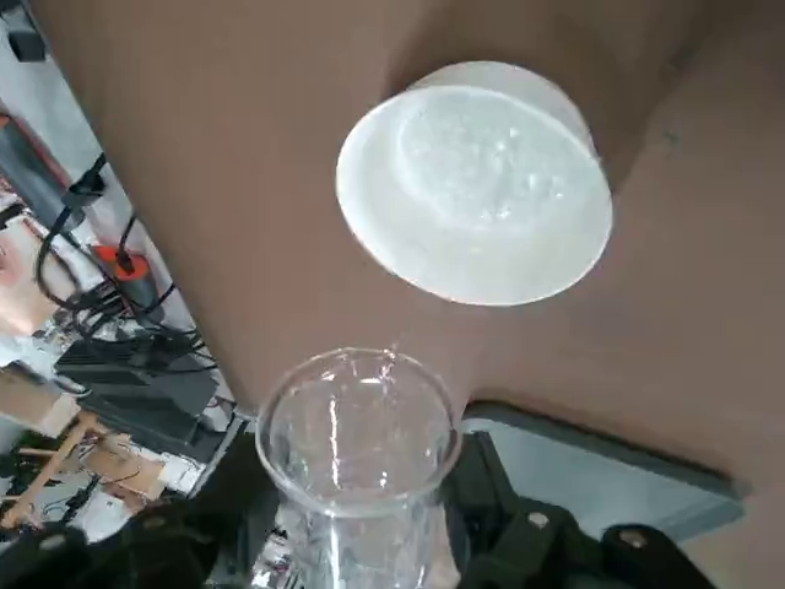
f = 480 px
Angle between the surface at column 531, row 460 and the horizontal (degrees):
1
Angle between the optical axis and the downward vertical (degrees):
55
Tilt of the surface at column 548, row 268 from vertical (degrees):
43
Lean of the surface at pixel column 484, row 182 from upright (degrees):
87
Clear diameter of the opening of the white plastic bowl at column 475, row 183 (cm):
11.2
